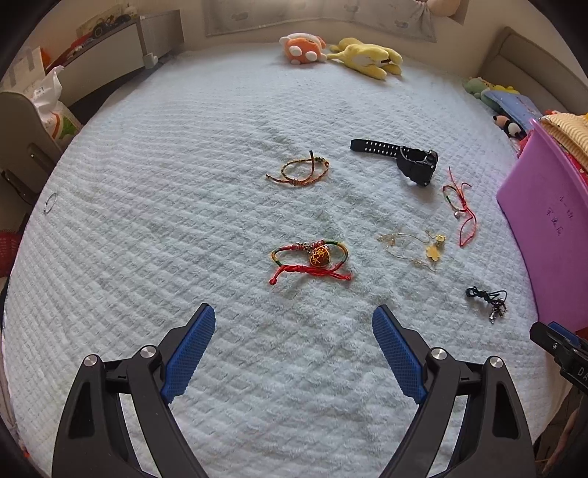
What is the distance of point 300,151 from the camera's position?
291 millimetres

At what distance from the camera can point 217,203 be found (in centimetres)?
24.7

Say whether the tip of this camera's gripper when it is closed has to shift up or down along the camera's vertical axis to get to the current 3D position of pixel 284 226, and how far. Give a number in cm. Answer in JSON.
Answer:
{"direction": "up", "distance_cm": 5.6}

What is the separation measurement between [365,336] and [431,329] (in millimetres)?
75

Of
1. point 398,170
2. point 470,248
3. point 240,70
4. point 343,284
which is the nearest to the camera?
point 343,284

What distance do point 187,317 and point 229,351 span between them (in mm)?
50

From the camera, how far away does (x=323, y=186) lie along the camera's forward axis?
0.262 meters

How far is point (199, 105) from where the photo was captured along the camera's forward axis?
364 mm

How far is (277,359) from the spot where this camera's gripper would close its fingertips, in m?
0.075

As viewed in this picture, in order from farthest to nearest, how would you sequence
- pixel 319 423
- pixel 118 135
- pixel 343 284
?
pixel 118 135 → pixel 343 284 → pixel 319 423

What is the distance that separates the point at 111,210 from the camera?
237 mm

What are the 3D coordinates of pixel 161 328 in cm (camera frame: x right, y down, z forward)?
(-12.6, 7.8, 17.6)

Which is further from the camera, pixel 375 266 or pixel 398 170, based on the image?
pixel 398 170

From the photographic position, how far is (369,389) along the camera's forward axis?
16.0 centimetres

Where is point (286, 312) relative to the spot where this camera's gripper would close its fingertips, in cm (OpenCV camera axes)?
(-0.6, 2.4, 6.2)

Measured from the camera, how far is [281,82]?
1.377ft

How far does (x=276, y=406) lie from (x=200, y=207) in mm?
221

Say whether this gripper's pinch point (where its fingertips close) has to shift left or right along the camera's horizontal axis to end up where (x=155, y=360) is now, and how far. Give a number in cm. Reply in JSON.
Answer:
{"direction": "left", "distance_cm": 5.4}

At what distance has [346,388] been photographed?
16.1cm

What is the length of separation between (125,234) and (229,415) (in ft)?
0.763

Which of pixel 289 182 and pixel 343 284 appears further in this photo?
pixel 289 182

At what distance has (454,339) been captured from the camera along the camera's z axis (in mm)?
180

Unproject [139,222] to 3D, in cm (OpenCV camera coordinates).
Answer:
(-19.2, -2.9, 23.0)

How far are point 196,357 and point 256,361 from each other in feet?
0.308

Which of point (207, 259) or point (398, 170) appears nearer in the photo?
point (207, 259)

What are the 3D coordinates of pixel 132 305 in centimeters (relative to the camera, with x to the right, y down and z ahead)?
(-16.7, 6.1, 18.3)

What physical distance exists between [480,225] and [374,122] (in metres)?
0.260
